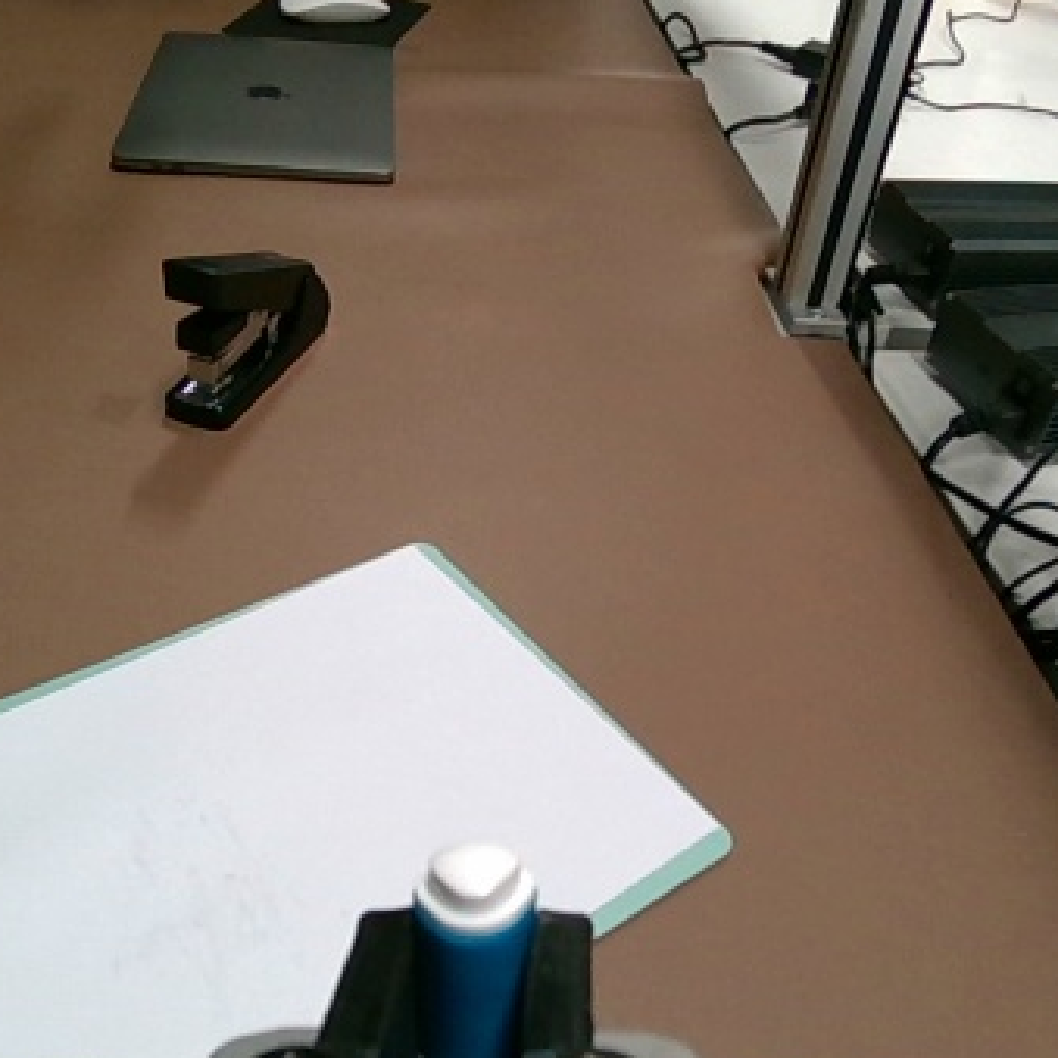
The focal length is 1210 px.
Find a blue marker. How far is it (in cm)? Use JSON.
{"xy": [479, 894], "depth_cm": 14.4}
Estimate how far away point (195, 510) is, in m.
0.601
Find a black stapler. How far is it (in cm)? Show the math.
Location: (257, 316)
Endpoints: (244, 254), (247, 406)
Size in pixels = √((247 − 244)² + (406 − 254)²) = 152 px
Actual size ≈ 8.4 cm
Distance = focal length × actual size ÷ size in pixels = 1210 × 8.4 ÷ 152 = 66.9 cm
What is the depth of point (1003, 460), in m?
0.734
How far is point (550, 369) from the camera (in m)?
0.746
